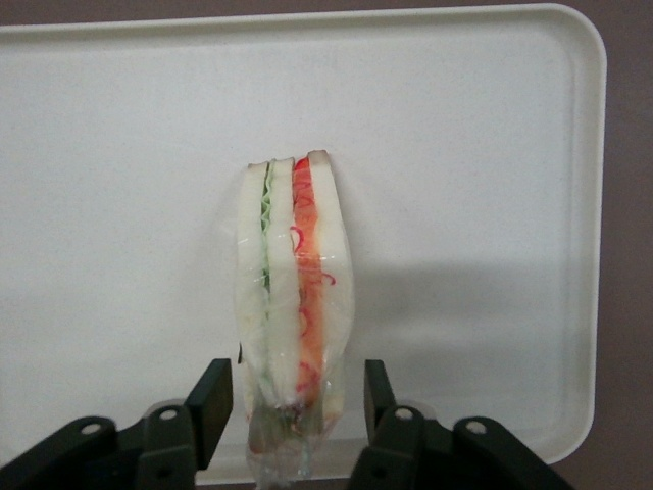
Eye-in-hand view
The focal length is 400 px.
In the gripper's own frame, what is the left/right and up/down move toward the sandwich? Measure in mm.
Left by 1mm, then up by 34mm.

